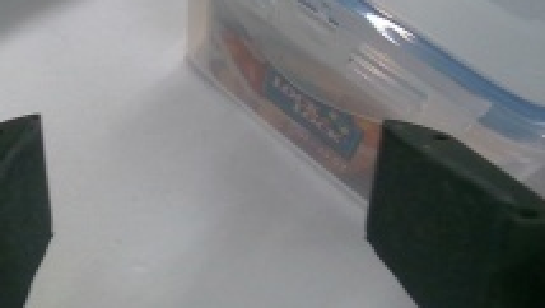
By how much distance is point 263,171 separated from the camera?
181mm

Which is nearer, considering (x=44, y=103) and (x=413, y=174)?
(x=413, y=174)

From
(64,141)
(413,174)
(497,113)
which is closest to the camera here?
(413,174)

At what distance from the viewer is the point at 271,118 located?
18.7cm

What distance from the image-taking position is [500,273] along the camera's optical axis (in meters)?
0.08

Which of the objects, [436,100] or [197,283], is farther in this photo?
[197,283]

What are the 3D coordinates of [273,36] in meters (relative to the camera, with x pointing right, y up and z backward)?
(0.000, 0.033, -0.157)

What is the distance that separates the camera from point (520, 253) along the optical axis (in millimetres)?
77

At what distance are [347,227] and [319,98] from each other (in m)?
0.04

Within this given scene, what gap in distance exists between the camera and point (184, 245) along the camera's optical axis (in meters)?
0.16

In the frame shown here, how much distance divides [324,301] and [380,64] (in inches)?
2.62

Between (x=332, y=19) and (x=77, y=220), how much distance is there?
92 millimetres

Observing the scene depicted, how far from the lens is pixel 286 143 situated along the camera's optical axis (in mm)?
189

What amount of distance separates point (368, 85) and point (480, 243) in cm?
6.9

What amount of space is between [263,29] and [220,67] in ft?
0.12

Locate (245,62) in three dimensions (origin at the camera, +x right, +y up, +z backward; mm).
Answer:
(-9, 29, -176)

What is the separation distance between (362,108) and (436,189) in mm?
64

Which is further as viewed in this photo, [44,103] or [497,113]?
[44,103]

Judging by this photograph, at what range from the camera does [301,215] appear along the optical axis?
173 mm

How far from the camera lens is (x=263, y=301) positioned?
6.11 inches

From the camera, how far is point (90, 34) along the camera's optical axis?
0.20 m

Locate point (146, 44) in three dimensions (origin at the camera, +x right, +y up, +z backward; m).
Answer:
(-0.048, 0.041, -0.204)

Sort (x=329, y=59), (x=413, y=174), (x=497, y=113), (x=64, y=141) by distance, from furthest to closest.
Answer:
1. (x=64, y=141)
2. (x=329, y=59)
3. (x=497, y=113)
4. (x=413, y=174)
